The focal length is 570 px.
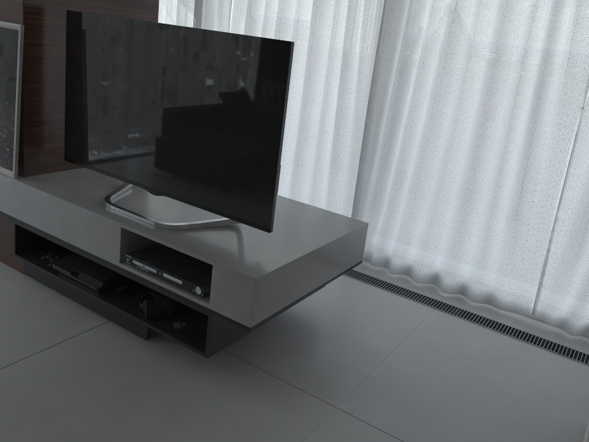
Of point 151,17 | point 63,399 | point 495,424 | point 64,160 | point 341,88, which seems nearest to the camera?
point 63,399

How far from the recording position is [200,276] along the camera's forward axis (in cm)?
219

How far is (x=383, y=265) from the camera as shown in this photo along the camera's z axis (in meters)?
3.44

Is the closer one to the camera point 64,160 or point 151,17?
point 64,160

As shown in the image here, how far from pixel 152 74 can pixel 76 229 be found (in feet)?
2.44

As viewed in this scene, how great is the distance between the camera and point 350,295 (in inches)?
121

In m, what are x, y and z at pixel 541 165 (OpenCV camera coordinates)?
(1.24, -0.28, 2.82)

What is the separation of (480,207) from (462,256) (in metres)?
0.29

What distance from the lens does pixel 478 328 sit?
2884 mm

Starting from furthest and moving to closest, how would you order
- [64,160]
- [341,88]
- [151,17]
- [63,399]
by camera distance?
[341,88], [151,17], [64,160], [63,399]

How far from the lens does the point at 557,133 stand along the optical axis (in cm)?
272

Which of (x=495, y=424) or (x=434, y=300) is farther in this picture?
(x=434, y=300)

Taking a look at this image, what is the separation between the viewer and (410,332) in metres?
2.77

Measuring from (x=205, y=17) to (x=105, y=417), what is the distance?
2689mm

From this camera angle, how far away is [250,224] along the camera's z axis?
2172 millimetres

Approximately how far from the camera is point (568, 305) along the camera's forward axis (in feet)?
9.50

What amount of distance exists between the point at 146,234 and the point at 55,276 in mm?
679

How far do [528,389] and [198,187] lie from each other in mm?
1610

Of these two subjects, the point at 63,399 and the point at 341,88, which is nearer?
the point at 63,399

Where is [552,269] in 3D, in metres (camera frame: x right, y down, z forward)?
(1.31, 0.24, 2.89)

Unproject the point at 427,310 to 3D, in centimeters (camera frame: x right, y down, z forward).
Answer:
(70, 47, 300)

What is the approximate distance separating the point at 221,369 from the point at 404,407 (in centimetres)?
73

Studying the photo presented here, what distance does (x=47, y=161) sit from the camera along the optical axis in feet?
9.08
